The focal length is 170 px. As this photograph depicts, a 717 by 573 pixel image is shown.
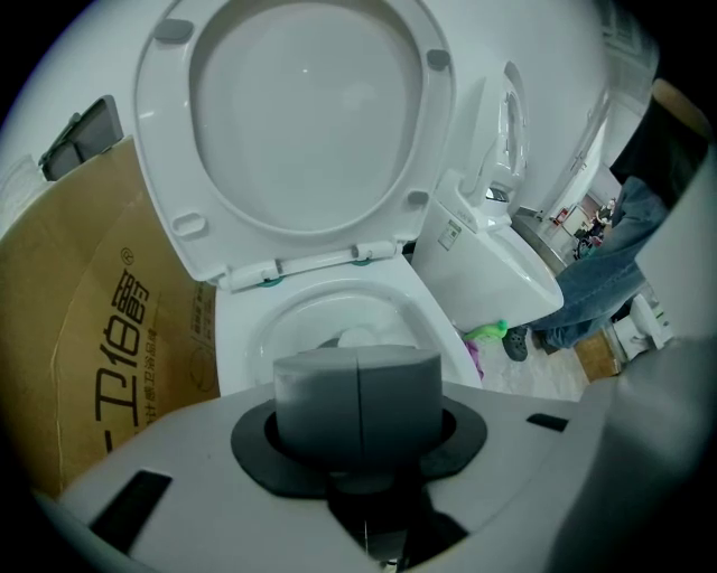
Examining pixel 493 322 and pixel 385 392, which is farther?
pixel 493 322

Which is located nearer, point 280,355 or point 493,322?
point 280,355

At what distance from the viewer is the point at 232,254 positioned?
18.4 cm

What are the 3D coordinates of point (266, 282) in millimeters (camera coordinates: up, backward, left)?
(11, -244, 142)

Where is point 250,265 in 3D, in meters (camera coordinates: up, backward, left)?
(0.033, -0.211, 0.149)

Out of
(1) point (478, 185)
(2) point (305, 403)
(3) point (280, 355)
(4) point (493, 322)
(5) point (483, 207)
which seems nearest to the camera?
(2) point (305, 403)

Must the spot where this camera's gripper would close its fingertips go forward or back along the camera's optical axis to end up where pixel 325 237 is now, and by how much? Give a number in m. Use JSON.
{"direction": "forward", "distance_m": 0.124}

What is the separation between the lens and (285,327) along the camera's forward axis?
0.28 m

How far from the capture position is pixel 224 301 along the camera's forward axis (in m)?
0.22

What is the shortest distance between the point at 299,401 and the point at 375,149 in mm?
249

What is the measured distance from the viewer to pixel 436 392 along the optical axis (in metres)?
0.06

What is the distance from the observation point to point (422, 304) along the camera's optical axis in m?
0.28

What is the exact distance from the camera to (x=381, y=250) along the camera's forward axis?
285 mm

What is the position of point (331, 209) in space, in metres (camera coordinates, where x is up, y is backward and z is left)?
(0.105, -0.207, 0.035)

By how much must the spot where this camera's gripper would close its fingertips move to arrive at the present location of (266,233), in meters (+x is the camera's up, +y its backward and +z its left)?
(0.122, -0.076, 0.120)

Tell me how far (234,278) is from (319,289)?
0.13 meters

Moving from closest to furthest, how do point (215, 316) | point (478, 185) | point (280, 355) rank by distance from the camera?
point (215, 316) < point (280, 355) < point (478, 185)

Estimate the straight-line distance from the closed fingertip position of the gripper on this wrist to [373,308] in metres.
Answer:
0.24

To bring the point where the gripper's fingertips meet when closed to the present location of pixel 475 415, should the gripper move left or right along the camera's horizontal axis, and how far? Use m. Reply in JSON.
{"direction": "right", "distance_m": 0.043}

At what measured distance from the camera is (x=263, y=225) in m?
0.17

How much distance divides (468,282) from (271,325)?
62.3 centimetres

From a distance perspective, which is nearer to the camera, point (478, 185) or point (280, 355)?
point (280, 355)

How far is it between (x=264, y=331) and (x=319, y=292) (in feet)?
0.36

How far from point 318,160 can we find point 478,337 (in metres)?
0.77

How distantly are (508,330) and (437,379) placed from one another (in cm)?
100.6

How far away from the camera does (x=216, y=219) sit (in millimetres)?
145

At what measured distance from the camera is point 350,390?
6.2 centimetres
